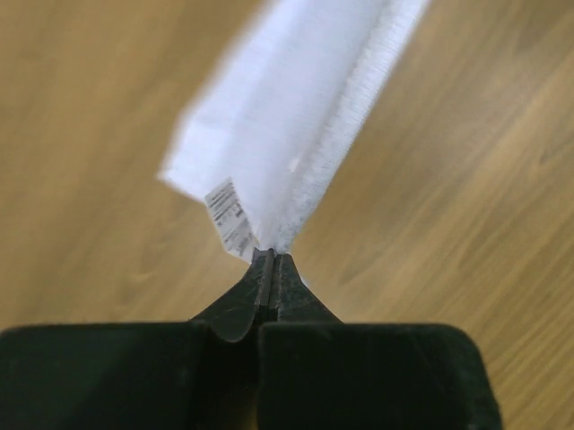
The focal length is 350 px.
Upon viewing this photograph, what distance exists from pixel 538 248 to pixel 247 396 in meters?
0.30

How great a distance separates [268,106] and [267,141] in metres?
0.03

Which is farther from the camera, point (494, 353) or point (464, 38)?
point (494, 353)

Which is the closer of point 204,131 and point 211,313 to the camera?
point 211,313

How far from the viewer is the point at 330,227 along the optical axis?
287 mm

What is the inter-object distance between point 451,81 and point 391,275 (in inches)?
6.17

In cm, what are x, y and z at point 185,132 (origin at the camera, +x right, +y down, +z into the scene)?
(-8.5, -7.1, 28.4)

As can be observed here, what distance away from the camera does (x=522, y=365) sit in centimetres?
29.2

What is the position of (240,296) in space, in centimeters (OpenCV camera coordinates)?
(-1.3, 2.1, 9.5)

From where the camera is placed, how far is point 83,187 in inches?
11.77

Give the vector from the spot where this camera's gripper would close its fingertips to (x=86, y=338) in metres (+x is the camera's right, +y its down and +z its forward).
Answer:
(-0.013, -0.005, -0.117)

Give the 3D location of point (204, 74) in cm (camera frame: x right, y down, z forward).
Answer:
(-6.7, -11.5, 27.6)

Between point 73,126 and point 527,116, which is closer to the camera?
point 527,116

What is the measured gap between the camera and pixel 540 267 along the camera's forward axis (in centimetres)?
27.8

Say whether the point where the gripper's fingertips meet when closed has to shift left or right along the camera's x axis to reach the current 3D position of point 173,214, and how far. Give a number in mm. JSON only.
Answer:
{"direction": "left", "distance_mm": 92}

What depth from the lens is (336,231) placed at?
0.29 metres

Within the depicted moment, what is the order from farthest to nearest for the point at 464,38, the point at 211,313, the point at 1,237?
1. the point at 1,237
2. the point at 464,38
3. the point at 211,313

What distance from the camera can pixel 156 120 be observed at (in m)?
0.28

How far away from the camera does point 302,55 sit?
10.52 inches

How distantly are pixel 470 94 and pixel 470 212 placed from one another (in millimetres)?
90

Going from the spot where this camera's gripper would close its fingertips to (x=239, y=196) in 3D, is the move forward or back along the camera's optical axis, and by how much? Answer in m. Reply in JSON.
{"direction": "forward", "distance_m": 0.139}

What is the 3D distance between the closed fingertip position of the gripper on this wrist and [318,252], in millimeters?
145

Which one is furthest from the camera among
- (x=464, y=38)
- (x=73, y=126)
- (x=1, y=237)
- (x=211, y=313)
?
(x=1, y=237)

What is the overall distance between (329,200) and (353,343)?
25.4 centimetres

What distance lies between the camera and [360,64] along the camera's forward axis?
0.862 feet

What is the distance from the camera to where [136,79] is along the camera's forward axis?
28.1cm

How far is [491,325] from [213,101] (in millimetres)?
292
